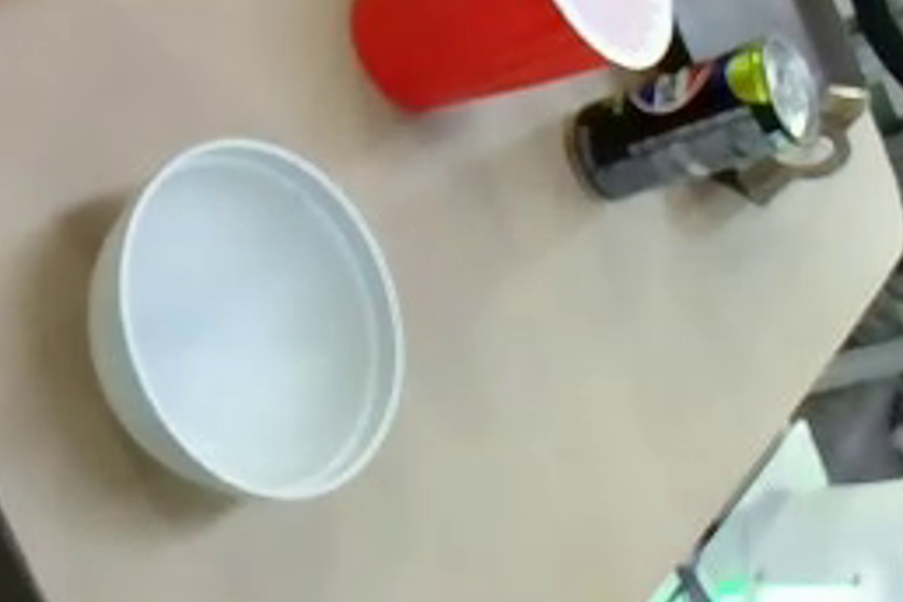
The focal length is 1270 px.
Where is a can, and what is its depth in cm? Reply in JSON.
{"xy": [722, 117], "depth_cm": 54.8}
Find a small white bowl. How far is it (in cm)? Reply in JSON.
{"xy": [246, 344], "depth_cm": 43.4}
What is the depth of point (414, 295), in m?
0.525
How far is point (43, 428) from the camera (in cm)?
39.1
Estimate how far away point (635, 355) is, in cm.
61.9
